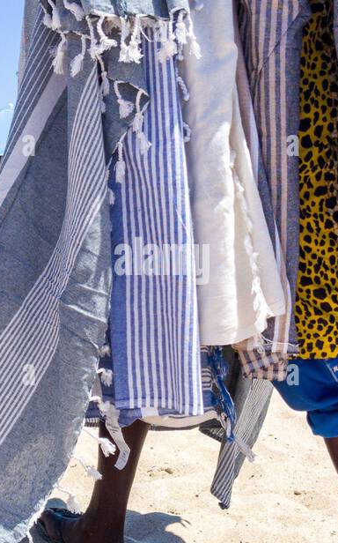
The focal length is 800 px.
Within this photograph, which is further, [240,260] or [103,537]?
[103,537]

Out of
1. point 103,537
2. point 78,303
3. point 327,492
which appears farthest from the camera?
point 327,492

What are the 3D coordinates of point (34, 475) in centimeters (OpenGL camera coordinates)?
(-27, -42, -161)

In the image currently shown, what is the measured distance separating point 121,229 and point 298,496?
5.10 feet

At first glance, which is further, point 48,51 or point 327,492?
point 327,492

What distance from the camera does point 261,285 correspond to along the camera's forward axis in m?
1.66

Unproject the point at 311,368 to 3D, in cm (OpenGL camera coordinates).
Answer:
(32, -22, -178)

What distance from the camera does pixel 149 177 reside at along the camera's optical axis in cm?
157

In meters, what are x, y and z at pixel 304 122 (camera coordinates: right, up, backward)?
(0.30, 0.33, -1.77)

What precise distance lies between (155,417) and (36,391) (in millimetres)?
264

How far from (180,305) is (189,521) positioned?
1.30 metres

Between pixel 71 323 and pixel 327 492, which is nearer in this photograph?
pixel 71 323

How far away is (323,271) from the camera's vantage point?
177 centimetres

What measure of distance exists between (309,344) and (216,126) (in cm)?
52

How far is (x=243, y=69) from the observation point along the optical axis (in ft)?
5.71

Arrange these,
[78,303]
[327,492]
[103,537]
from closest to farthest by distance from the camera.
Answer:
[78,303] → [103,537] → [327,492]

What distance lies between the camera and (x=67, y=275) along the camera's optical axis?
5.16 feet

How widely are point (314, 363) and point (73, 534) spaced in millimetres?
929

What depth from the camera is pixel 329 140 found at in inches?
70.0

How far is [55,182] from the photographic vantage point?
1.71 meters

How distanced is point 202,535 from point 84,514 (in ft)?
1.53

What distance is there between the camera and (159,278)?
1565 mm

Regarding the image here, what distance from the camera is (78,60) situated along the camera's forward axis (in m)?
1.55
